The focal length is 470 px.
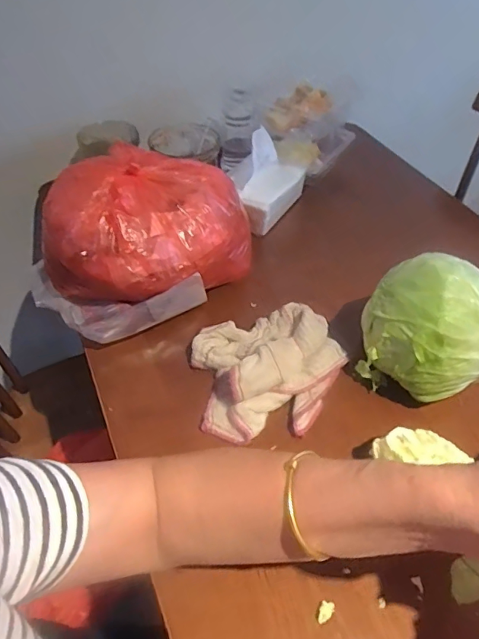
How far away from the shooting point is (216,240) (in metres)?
0.52

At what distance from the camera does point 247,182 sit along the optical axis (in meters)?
0.65

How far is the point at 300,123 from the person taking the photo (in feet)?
2.20

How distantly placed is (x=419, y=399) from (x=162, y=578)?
285mm

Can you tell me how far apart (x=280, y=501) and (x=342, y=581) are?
0.14m

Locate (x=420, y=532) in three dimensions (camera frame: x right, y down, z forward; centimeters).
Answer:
(9.4, 11.0, 24.3)

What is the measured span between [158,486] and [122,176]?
335mm

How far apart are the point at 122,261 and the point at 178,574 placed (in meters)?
0.30

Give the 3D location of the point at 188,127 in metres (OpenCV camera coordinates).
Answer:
(-0.076, -0.289, 0.708)

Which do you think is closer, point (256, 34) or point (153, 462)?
point (153, 462)

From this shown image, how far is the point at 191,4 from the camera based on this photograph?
45.9 centimetres

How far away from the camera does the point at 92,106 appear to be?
0.66 m

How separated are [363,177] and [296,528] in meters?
0.68

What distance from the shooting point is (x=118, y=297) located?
1.727 ft

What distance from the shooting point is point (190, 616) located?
0.35 metres

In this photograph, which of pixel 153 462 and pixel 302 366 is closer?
pixel 153 462

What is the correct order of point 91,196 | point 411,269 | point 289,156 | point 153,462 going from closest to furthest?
point 153,462 < point 411,269 < point 91,196 < point 289,156

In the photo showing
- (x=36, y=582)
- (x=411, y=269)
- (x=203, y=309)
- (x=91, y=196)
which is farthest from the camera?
(x=203, y=309)

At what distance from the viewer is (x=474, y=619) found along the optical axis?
0.35 metres

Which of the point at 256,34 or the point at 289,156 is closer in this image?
the point at 256,34

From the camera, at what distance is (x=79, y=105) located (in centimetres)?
65.3

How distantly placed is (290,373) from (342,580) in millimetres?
186

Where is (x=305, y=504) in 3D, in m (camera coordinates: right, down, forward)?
(0.038, 0.108, 0.273)
